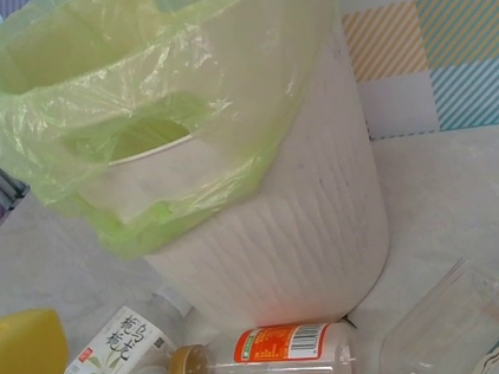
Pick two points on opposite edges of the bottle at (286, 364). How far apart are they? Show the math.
Real size: about 15.7 cm
Edges: (170, 364), (355, 364)
Size in pixels = 355 - 170 = 185 px
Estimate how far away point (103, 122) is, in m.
0.242
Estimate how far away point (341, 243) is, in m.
0.371
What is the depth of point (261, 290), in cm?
36.2
